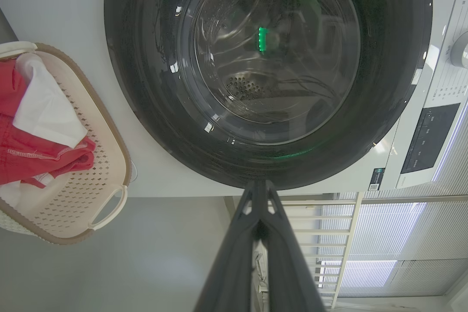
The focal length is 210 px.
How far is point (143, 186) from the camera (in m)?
0.517
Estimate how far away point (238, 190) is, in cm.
48.6
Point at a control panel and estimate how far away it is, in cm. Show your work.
Pixel: (428, 139)
Opposite edges: (414, 171), (441, 105)
Apparent size = √((441 − 414)² + (171 − 105)²) = 71 px
Real size ≈ 18.5 cm
Depth = focal length × real size ÷ apparent size = 210 × 18.5 ÷ 71 = 54.7 cm
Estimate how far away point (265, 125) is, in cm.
47.0
